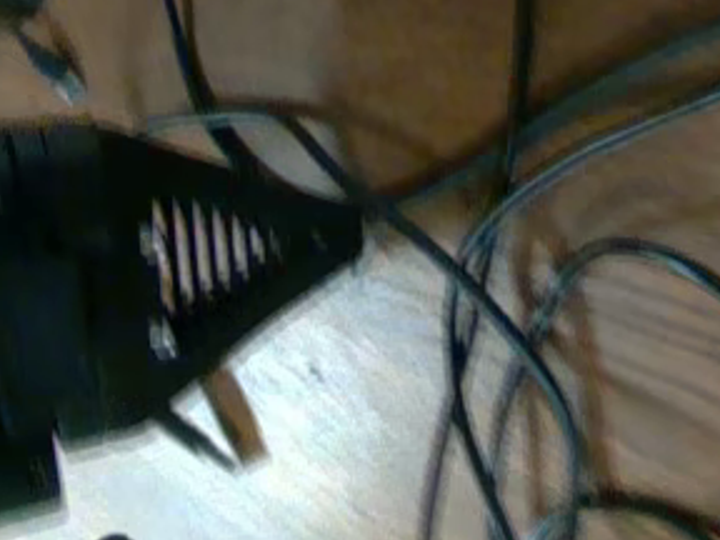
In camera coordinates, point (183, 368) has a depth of 17.5 cm.
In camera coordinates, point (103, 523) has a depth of 35.4 cm.
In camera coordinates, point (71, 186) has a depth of 14.3 cm.
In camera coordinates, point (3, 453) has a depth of 13.6 cm.
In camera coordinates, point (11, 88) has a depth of 32.5 cm.
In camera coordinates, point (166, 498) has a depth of 31.7 cm.
